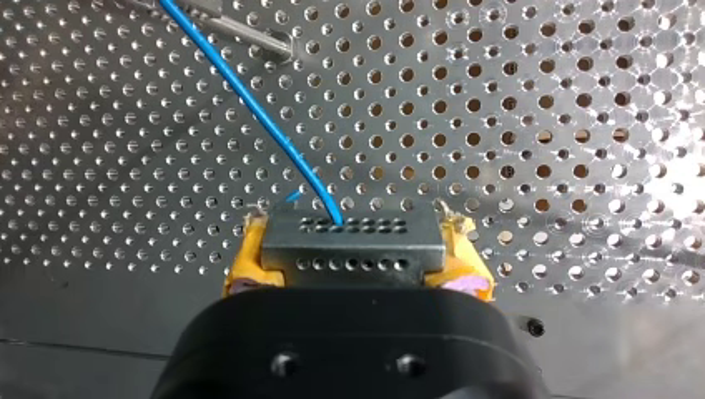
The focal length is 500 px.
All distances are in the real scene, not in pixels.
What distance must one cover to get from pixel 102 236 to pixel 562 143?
1.087 ft

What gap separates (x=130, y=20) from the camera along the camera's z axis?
0.349 meters

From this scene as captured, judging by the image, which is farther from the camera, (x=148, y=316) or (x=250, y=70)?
(x=148, y=316)

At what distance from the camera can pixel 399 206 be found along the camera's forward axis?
320mm

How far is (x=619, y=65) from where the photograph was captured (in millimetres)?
279

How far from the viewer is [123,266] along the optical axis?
0.381m

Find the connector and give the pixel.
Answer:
[350,238]

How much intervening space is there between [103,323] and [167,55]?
0.699 ft

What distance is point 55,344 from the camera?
0.413 meters

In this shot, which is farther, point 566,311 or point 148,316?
point 148,316

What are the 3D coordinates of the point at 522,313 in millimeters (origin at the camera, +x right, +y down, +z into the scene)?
(106, 67, 309)

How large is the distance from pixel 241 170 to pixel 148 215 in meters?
0.085

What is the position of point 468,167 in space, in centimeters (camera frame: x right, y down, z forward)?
(7.2, -2.3, 30.5)

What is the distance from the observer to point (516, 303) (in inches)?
12.16

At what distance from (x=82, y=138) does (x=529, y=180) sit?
318 mm

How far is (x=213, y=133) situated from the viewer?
1.133ft

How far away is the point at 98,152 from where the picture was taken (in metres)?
0.372

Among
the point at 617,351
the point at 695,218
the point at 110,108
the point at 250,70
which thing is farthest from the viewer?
the point at 110,108
